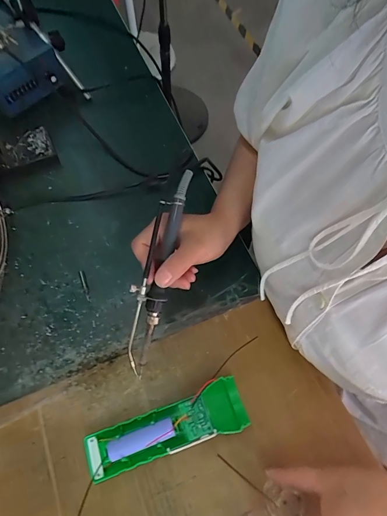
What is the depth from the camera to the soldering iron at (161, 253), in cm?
32.1
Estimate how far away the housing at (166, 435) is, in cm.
32.6
